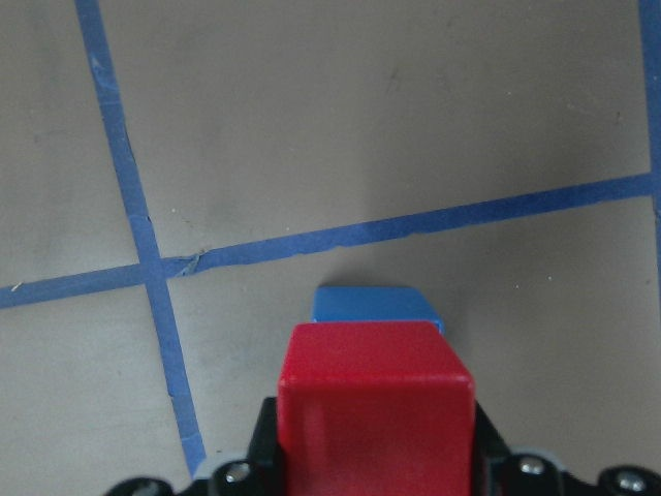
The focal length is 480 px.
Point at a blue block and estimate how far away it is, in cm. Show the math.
Position in the image: (338, 304)
Opposite edges: (314, 300), (434, 311)
Span in the image = √((434 − 314)² + (311 − 300)²) = 121 px
True span ≈ 5.0 cm
Depth = focal length × true span / span in the image = 480 × 5.0 / 121 = 19.8 cm
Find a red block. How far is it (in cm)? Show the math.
Position in the image: (377, 395)
Opposite edges: (278, 408), (473, 408)
Span in the image = 473 − 278 = 195 px
True span ≈ 4.9 cm
Depth = focal length × true span / span in the image = 480 × 4.9 / 195 = 12.1 cm
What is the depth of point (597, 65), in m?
0.209
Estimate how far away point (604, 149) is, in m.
0.215
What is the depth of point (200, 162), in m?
0.215
